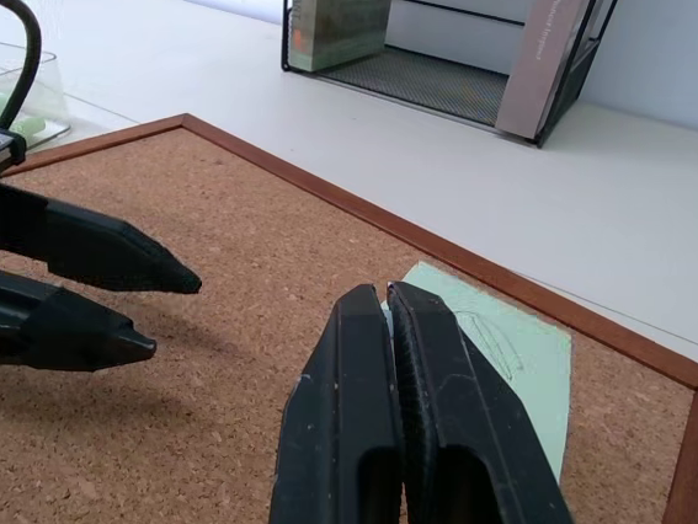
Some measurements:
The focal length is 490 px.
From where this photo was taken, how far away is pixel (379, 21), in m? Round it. Pixel (379, 21) lies at roughly 0.60 m from the camera.
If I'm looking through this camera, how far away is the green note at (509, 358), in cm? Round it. The depth of the green note at (509, 358) is 21 cm.
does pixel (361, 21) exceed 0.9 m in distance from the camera no
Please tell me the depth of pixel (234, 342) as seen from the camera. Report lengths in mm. The range from the camera to pixel (234, 342) is 200 mm.
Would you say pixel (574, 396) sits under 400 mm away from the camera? yes
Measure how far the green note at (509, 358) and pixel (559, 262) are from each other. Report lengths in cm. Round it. A string stretched from the green note at (509, 358) to pixel (559, 262) would measure 11 cm.
